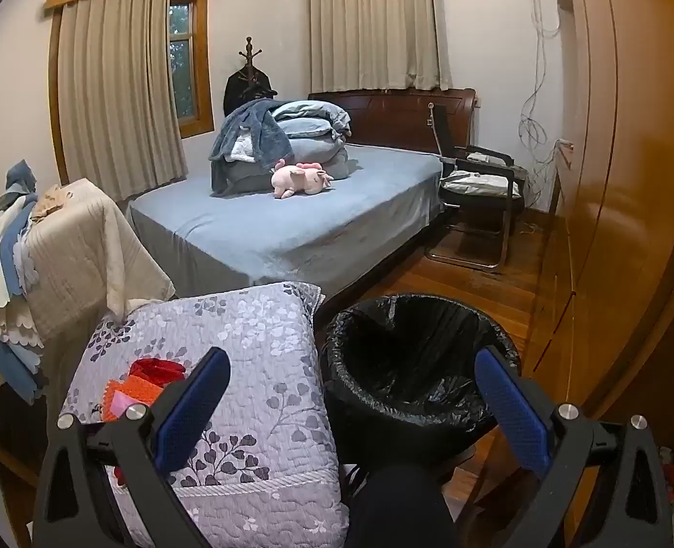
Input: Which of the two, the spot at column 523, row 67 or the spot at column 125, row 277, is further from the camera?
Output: The farther one is the spot at column 523, row 67.
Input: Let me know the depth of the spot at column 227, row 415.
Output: Close to 422 mm.
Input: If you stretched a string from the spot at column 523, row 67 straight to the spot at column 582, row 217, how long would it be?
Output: About 1951 mm.
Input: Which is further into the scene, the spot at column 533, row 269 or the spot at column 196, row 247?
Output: The spot at column 533, row 269 is further.
